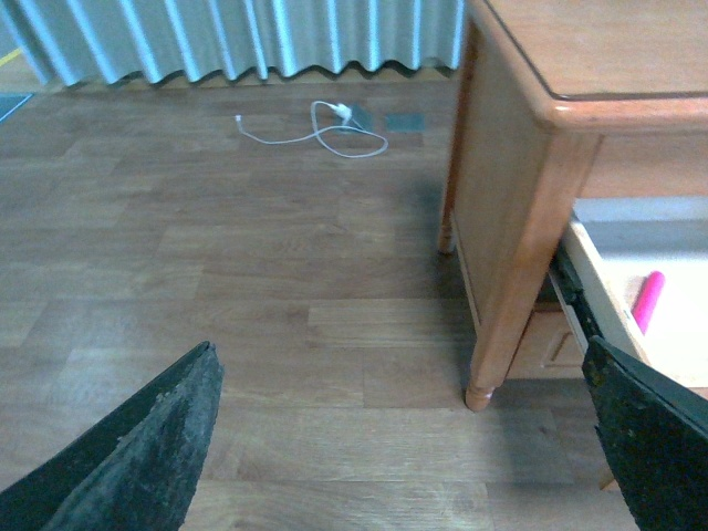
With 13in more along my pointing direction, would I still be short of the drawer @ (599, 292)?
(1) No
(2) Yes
(1)
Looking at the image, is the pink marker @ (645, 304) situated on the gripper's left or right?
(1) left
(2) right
(2)
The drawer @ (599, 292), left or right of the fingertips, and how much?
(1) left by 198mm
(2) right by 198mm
(2)
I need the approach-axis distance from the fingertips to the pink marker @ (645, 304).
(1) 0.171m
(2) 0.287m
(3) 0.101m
(2)
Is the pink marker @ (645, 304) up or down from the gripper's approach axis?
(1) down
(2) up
(1)
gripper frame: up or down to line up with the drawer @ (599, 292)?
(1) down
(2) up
(1)
